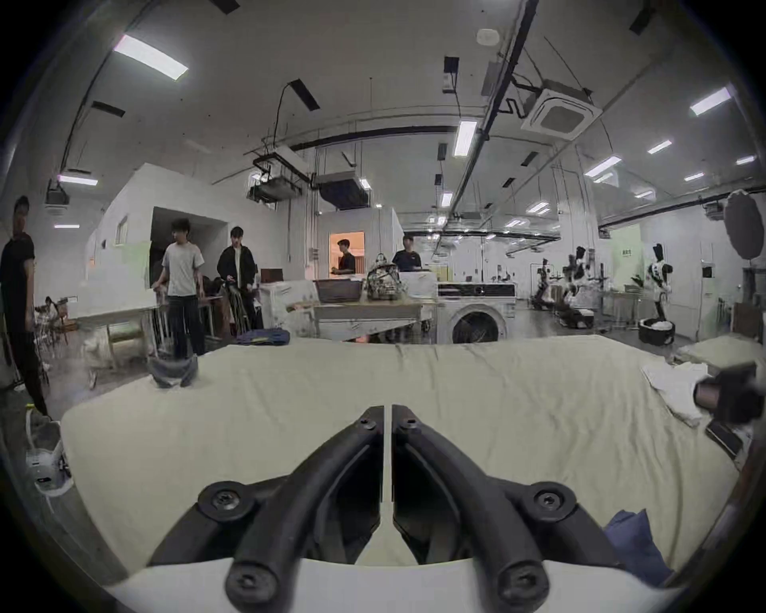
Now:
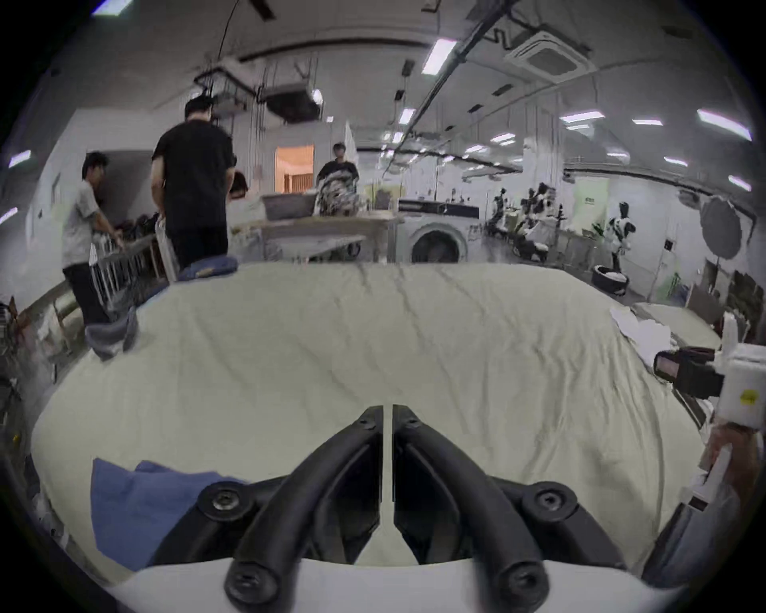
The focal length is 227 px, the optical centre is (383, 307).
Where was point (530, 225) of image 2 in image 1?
[574, 292]
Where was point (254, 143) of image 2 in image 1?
[310, 228]
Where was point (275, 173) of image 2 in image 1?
[330, 256]
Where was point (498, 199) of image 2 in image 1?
[541, 271]
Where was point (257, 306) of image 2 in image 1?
[303, 373]
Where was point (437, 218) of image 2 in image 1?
[474, 299]
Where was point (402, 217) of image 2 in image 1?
[442, 301]
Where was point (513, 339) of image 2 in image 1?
[529, 408]
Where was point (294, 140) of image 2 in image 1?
[346, 225]
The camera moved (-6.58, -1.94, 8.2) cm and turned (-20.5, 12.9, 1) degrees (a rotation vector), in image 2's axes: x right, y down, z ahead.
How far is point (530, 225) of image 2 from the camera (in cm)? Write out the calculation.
In image 1: (574, 292)
Lens distortion: too large to triangulate
Estimated depth ~ 367.4 cm
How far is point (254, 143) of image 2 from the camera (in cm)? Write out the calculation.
In image 1: (310, 228)
Lens distortion: too large to triangulate
Estimated depth ~ 423.6 cm
